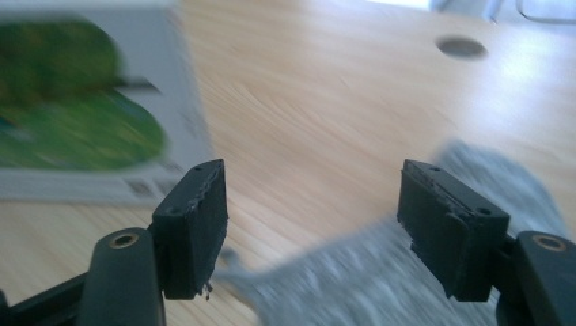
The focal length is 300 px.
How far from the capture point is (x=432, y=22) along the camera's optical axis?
0.365 metres

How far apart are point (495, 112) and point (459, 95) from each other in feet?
0.104

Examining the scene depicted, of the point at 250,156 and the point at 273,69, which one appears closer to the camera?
the point at 250,156

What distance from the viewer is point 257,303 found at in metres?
0.158

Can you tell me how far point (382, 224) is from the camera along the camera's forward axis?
0.182m

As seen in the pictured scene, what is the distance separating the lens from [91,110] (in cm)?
15.5

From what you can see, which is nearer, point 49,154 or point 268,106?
point 49,154

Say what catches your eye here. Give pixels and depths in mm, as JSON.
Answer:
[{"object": "cloth", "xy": [379, 270], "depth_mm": 162}]

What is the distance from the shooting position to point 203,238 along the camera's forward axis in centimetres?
7.8

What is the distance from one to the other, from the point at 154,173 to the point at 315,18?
307 mm

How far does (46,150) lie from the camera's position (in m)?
0.175

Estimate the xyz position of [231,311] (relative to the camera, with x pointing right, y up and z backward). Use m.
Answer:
(-0.029, -0.079, -0.155)

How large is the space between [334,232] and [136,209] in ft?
0.443

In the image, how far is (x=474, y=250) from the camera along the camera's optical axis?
6.8 cm

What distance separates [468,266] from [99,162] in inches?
7.65

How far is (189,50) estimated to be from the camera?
1.135 feet

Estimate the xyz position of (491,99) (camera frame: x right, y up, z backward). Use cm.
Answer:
(18.2, 5.7, -26.1)
